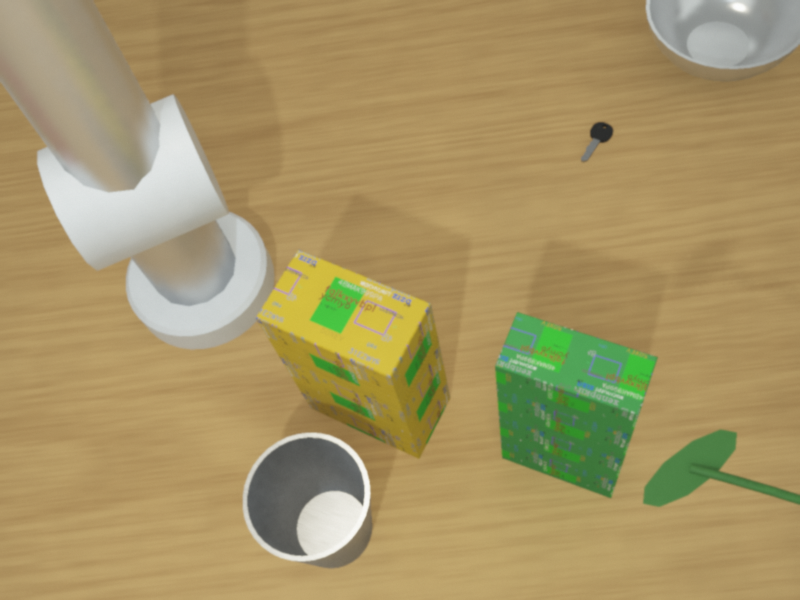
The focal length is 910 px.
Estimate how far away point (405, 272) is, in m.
0.78
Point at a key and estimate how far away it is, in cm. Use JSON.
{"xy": [597, 138], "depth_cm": 81.7}
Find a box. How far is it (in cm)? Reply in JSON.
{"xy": [569, 402], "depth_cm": 53.7}
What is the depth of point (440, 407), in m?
0.71
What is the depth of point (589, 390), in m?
0.52
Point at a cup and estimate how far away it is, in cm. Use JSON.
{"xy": [310, 501], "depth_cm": 69.9}
